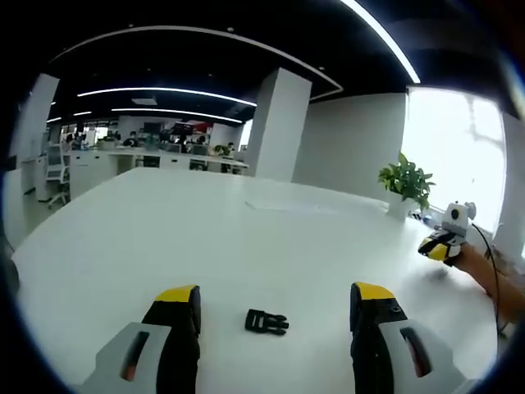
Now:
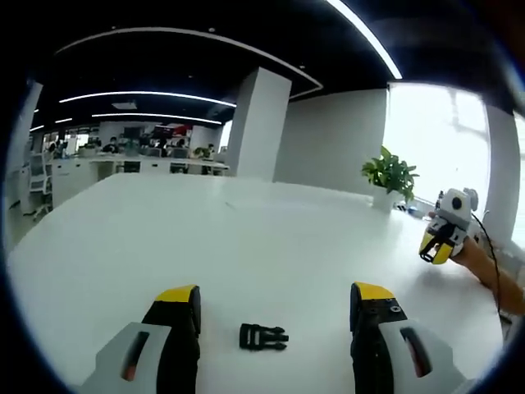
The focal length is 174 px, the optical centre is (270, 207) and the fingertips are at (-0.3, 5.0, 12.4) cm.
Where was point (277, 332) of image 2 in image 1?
[280, 320]
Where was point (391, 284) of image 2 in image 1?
[397, 288]
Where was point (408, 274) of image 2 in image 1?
[416, 280]
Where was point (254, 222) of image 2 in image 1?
[270, 221]
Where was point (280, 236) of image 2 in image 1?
[293, 237]
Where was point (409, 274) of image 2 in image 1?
[417, 280]
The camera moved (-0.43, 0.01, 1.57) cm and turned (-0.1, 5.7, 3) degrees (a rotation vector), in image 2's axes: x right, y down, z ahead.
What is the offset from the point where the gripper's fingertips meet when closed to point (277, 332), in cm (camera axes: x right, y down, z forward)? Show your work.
Match in image 1: (280, 320)
Lens distortion: too large to triangulate
Depth by eye ≈ 9.5 cm
Right of the camera ≈ 0.5 cm
Down from the camera ≈ 8.5 cm
From the fingertips = (right, down, depth) - fingertips = (0.5, 8.5, 9.5) - (-0.3, 5.0, 12.4) = (0.8, 3.5, -2.9) cm
Is that point where the fingertips would close? no
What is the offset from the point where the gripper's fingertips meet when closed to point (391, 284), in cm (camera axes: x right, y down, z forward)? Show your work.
Match in image 1: (397, 288)
Lens distortion: too large to triangulate
Depth by eye ≈ 16.5 cm
Right of the camera ≈ 15.4 cm
Down from the camera ≈ 9.8 cm
From the fingertips = (right, down, depth) - fingertips = (15.4, 9.8, 16.5) - (-0.3, 5.0, 12.4) = (15.7, 4.8, 4.1) cm
Is that point where the fingertips would close? no
